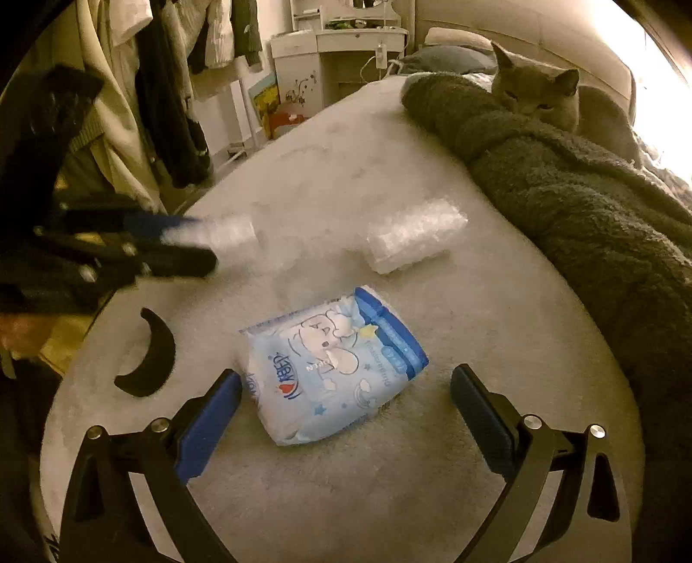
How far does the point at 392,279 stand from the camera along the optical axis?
15.0cm

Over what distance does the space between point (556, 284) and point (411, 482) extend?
14.9 cm

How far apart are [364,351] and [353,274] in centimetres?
5.9

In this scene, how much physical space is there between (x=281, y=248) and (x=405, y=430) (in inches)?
5.20

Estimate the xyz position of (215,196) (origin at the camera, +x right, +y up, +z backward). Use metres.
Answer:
(-0.131, 0.095, -0.232)

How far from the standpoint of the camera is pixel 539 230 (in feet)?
0.502

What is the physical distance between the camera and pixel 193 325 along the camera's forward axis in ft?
0.449

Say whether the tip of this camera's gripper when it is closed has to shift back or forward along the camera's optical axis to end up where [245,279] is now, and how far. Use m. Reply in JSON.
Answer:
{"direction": "forward", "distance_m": 0.027}

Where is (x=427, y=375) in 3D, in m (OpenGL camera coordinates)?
(0.037, -0.039, -0.115)

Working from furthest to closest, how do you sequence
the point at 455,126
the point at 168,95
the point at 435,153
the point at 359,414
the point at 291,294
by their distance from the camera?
the point at 168,95
the point at 435,153
the point at 455,126
the point at 291,294
the point at 359,414

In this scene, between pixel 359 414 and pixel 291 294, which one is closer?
pixel 359 414

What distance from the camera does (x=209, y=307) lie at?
0.144 m

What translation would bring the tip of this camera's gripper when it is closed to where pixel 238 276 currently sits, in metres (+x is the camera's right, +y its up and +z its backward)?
(-0.068, 0.046, -0.029)

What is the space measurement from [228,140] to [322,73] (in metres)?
0.677

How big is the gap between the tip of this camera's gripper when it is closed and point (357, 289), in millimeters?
38

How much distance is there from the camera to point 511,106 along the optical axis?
181mm

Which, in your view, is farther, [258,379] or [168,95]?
[168,95]

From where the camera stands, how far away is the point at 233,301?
0.480ft

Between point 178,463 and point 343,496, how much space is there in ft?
0.216

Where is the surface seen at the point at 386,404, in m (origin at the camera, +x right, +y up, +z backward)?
(0.018, -0.049, -0.108)

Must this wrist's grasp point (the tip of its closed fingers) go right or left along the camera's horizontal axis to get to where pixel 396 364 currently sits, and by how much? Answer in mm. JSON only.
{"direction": "right", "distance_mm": 19}

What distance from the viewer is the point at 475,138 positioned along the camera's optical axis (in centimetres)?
20.4

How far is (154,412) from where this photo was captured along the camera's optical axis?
0.104 meters

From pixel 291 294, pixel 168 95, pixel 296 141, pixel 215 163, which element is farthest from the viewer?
pixel 215 163

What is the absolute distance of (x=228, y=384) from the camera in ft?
0.318

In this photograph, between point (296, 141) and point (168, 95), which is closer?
point (296, 141)

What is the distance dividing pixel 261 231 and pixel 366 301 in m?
0.105
